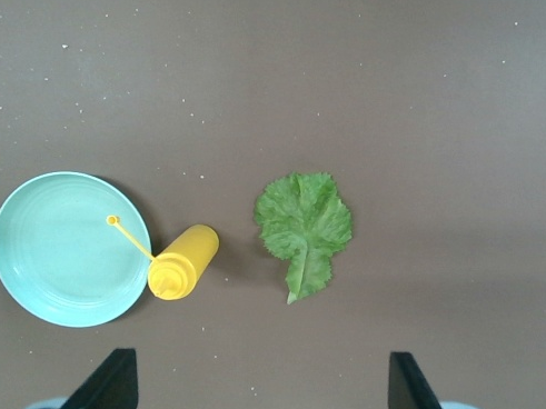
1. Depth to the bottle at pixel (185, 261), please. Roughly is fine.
42 cm
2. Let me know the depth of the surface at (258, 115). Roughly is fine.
53 cm
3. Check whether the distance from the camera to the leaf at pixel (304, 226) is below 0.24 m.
no
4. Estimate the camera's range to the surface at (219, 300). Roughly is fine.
57 cm
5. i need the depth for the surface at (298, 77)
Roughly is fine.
52 cm
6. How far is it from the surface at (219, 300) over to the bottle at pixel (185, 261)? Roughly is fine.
17 cm
